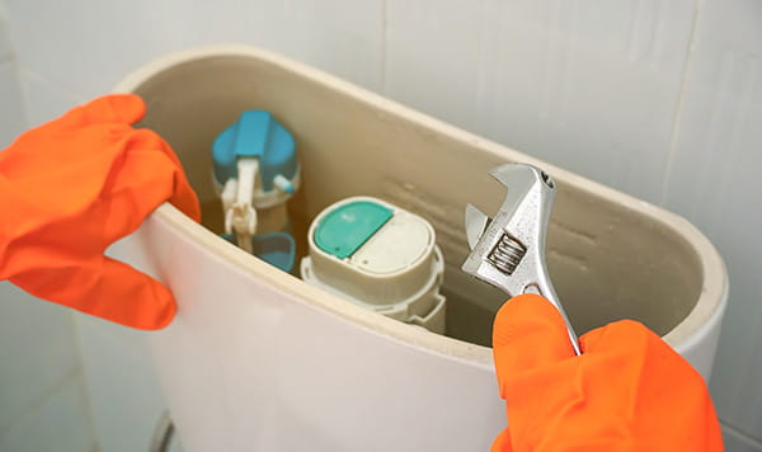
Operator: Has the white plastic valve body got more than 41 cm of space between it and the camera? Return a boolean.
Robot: True
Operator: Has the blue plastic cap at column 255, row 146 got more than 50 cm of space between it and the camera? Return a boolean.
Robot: True
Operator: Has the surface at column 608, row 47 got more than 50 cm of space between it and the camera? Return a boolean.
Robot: True
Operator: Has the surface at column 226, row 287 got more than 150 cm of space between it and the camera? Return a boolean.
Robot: False
